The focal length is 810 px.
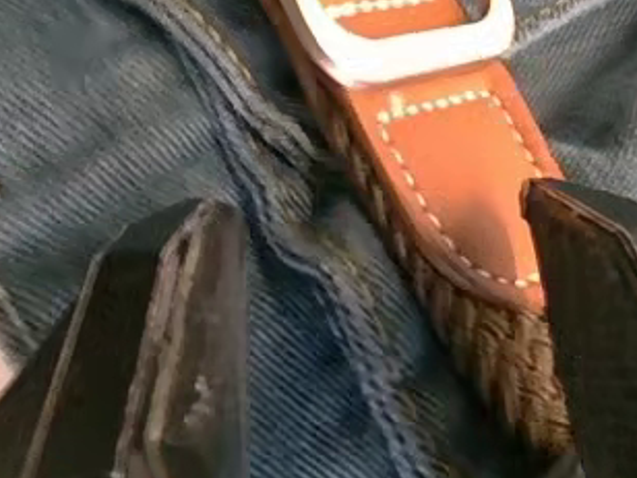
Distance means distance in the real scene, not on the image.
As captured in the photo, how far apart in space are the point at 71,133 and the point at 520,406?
0.067 m

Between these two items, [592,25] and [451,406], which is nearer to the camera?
[451,406]

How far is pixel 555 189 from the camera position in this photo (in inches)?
3.58

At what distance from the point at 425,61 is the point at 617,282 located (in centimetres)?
5.1

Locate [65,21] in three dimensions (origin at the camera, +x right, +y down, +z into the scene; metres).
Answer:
(-0.035, -0.030, 0.110)

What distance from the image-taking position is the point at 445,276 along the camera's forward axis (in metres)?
0.105

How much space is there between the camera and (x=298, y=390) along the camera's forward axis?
0.105 metres

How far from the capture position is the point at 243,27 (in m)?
0.118

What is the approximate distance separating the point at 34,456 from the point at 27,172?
0.053 metres

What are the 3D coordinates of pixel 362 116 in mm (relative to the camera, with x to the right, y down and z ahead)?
(6, -17, 109)

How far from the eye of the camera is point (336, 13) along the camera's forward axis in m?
0.114

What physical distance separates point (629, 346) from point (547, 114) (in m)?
0.072

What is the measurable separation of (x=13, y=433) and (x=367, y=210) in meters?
0.061

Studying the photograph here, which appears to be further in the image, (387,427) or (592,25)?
(592,25)

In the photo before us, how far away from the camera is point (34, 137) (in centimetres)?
10.5

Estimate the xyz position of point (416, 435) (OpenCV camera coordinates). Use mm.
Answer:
(12, 24, 102)

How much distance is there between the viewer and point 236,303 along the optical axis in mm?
86

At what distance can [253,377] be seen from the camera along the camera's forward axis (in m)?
0.104

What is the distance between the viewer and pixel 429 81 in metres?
0.115

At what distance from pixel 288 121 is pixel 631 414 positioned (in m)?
0.060

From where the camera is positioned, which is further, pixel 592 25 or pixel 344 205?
pixel 592 25
